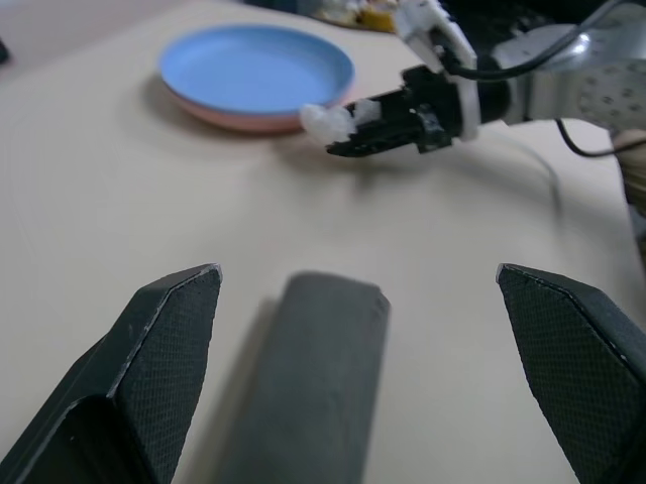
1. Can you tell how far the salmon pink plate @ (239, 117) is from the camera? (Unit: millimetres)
It's roughly 336 mm from the lens.
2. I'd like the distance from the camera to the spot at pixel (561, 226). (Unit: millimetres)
Depth: 318 mm.
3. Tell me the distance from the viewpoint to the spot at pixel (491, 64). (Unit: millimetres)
284 mm or so.
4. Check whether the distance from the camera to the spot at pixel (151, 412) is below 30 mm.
no
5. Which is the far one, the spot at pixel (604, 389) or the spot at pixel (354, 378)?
The spot at pixel (354, 378) is the more distant one.
